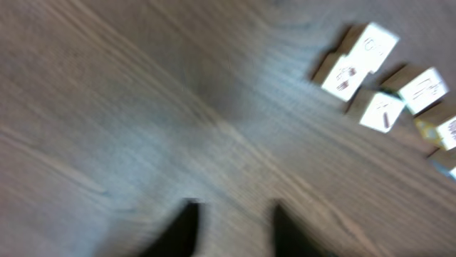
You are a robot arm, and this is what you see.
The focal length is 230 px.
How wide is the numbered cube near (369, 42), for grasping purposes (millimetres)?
~39 mm
